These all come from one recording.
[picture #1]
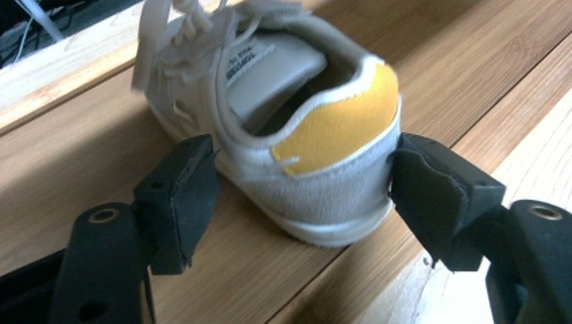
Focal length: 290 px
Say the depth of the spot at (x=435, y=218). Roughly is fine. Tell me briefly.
About 8 cm.
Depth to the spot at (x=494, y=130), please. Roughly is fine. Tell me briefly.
Maybe 15 cm.
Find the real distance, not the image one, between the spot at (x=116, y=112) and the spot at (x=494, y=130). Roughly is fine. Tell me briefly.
Looks like 23 cm.
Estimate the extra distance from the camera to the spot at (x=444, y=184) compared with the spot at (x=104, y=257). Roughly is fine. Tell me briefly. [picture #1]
By about 2 cm.
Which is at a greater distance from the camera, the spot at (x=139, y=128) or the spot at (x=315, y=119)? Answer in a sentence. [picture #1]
The spot at (x=139, y=128) lies farther out.
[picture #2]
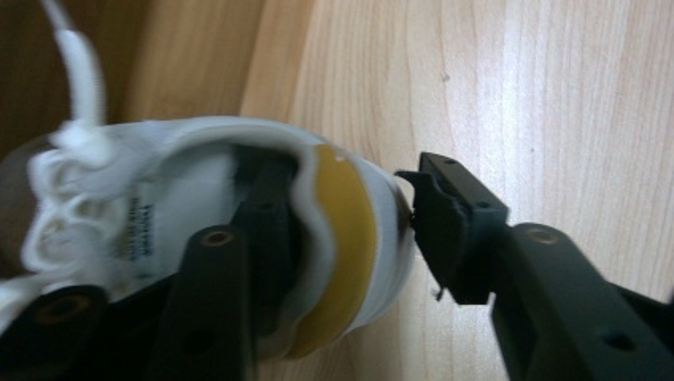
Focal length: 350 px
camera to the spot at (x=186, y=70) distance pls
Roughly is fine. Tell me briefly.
Depth: 16 cm.
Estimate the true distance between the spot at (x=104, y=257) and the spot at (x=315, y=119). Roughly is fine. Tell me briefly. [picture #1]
Straight line: 6 cm.
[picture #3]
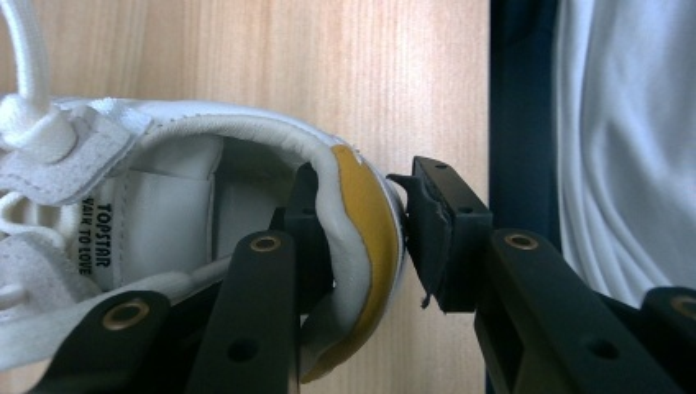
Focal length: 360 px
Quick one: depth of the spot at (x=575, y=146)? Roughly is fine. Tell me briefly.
Looks like 17 cm.
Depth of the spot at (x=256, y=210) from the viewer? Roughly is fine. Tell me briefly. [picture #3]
Somewhere near 11 cm.
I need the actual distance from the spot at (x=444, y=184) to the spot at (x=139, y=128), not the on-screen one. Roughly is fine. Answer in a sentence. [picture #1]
That's roughly 18 cm.
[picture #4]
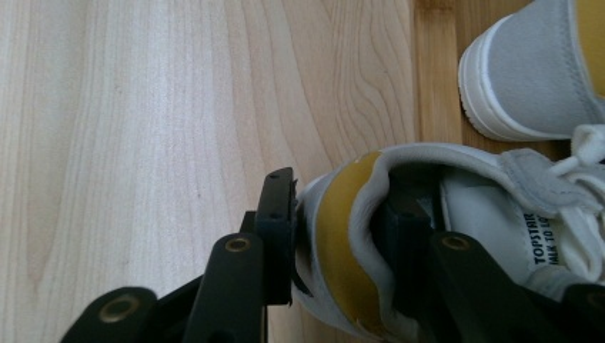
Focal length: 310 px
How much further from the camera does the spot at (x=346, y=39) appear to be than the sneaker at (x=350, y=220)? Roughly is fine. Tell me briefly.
Estimated 9 cm.
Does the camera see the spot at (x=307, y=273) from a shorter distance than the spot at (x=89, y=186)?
yes
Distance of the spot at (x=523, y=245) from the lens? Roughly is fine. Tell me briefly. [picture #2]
7 cm, roughly.
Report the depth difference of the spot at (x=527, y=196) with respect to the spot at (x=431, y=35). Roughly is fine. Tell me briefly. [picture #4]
-8 cm.
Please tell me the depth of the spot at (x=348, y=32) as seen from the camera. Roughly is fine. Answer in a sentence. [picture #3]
The camera is 13 cm from the spot at (x=348, y=32).
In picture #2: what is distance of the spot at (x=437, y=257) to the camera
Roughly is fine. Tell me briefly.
Maybe 9 cm.
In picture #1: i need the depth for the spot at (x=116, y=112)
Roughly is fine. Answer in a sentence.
I'd say 20 cm.
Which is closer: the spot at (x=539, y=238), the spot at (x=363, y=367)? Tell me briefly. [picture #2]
Should be the spot at (x=539, y=238).
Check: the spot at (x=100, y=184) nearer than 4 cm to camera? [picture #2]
no
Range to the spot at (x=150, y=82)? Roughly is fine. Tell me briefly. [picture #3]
Roughly 13 cm from the viewpoint.
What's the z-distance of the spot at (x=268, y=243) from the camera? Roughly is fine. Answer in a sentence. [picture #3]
The depth is 7 cm.
